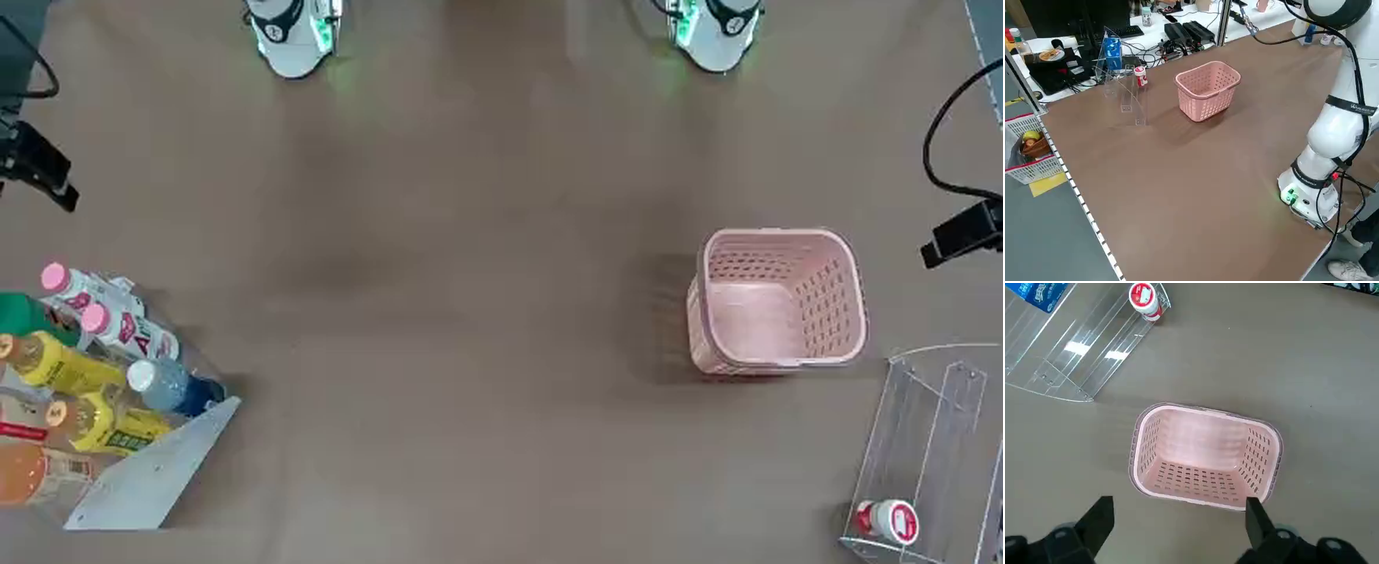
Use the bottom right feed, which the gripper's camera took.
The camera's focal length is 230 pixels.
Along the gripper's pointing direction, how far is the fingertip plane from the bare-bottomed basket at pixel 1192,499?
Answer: 30.7 centimeters along the approach axis.
